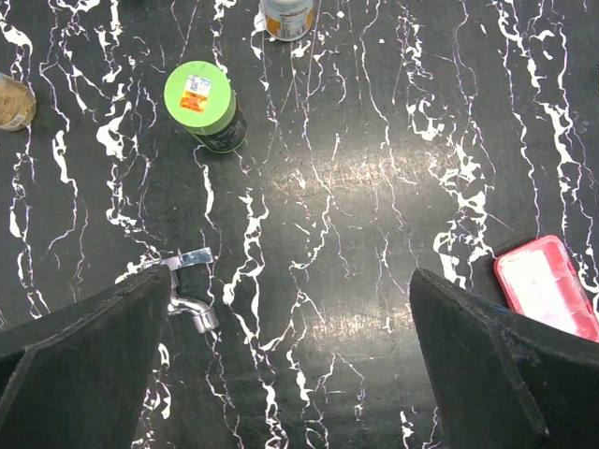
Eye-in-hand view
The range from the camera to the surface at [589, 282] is 40.3 centimeters.
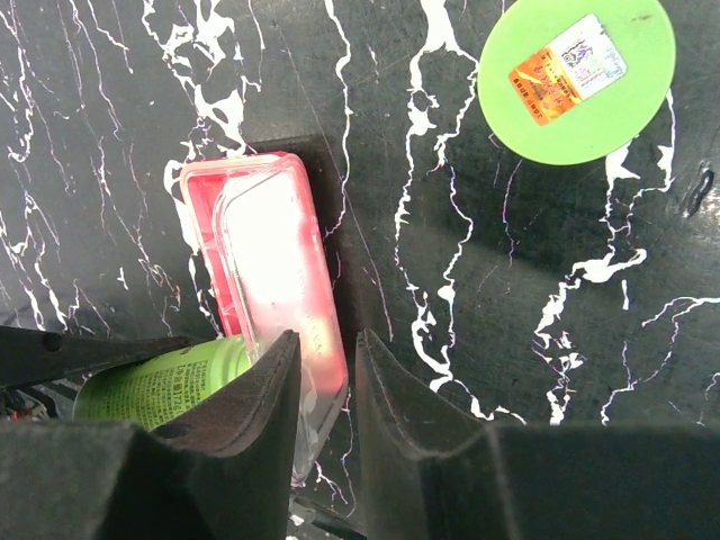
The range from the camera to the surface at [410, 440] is 7.0 centimeters.
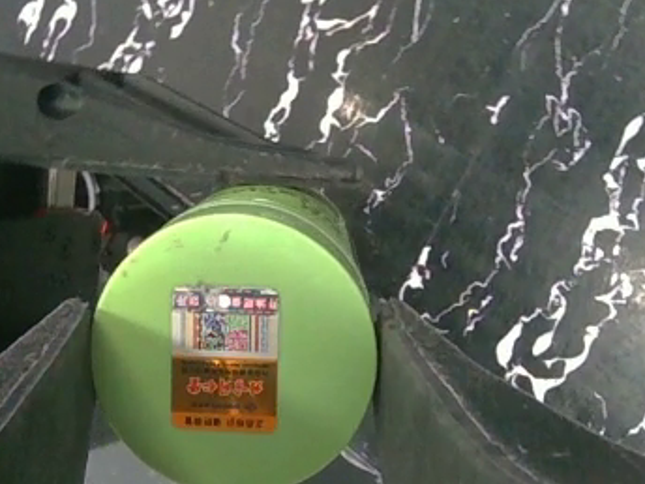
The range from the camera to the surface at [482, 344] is 46.6 centimeters.
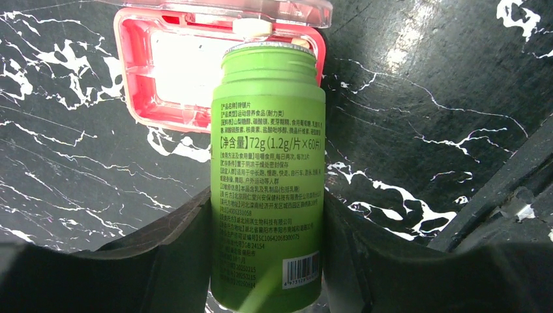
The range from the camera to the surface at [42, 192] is 26.0 centimeters.
